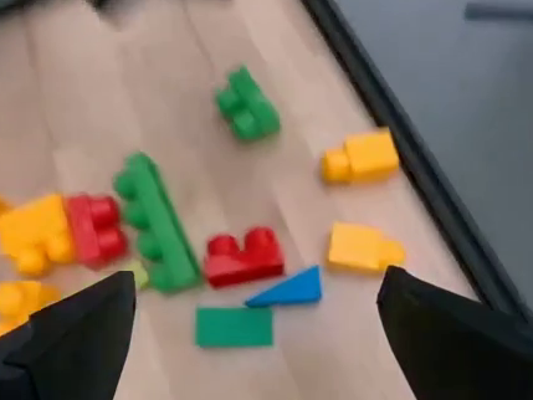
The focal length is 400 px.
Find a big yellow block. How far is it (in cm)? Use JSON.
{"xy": [364, 252], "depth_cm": 31.2}
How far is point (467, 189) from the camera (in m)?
1.161
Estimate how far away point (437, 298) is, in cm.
8.8
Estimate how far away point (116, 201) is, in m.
0.379
